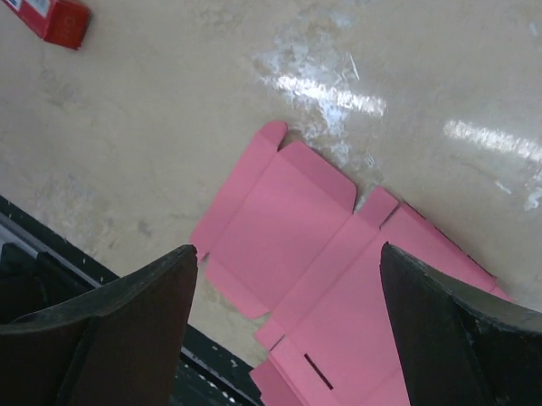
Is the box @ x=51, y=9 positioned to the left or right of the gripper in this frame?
left
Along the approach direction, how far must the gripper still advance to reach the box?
approx. 31.5 cm
